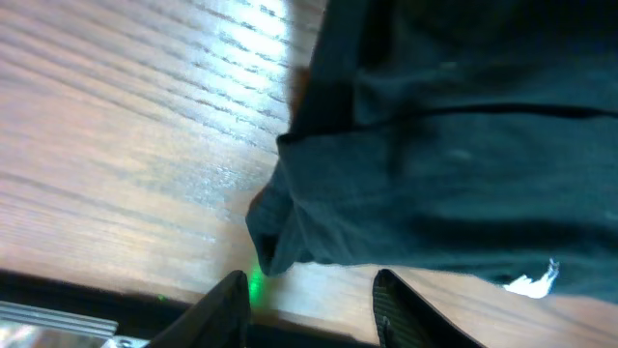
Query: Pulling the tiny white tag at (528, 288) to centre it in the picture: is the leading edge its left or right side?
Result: left
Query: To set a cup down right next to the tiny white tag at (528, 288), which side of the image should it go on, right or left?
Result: right
